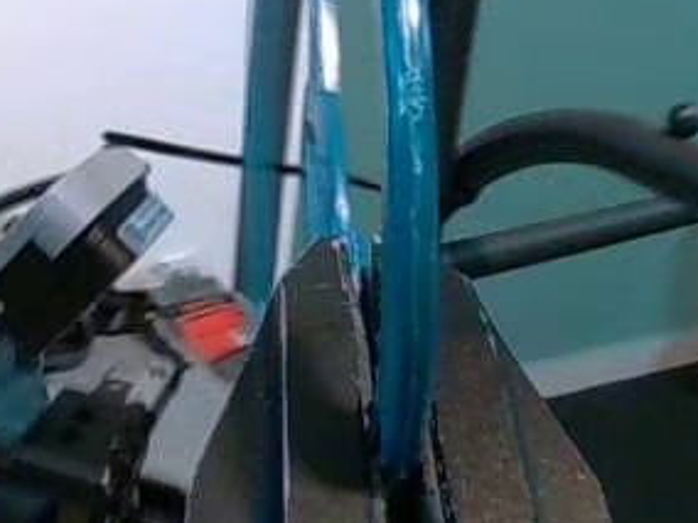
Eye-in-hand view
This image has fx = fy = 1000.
Prompt: Say the depth of the spot at pixel (269, 389). Reply in plain English.
Response: 83 mm.

Prompt: Say whether the spot at pixel (396, 443) is located less than 40 mm from the camera that shot this.
Response: no

Prompt: How far is the spot at pixel (333, 290) from me, looking through this camera? Reply in plain English.
Response: Somewhere near 87 mm.

